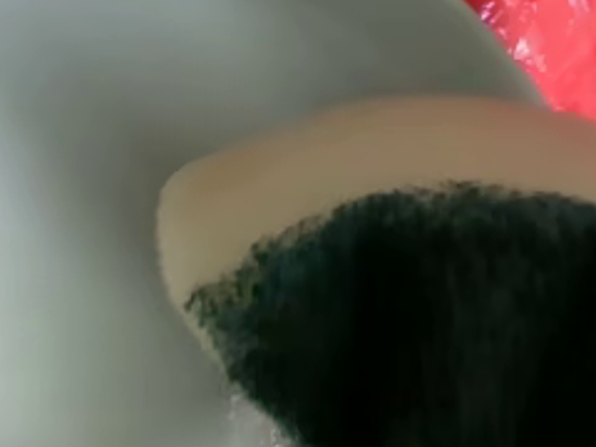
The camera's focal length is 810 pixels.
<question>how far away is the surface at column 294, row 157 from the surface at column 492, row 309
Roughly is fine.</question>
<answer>1 inch</answer>
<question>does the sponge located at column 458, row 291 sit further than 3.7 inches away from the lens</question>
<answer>no</answer>
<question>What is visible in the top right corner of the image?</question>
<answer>Shiny, wrinkled red material</answer>
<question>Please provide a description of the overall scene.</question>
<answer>The image is a blurry close-up of what appears to be a scouring sponge, with a beige layer and a rough, very dark green layer. It lies against a smooth, pale grey surface with a curved edge. A patch of shiny red material is visible beyond that edge, in the upper right corner.</answer>
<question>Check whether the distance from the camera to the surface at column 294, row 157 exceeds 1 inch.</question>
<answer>yes</answer>
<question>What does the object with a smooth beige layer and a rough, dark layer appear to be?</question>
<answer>A scouring sponge</answer>
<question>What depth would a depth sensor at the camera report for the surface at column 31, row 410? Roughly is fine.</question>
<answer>4 inches</answer>
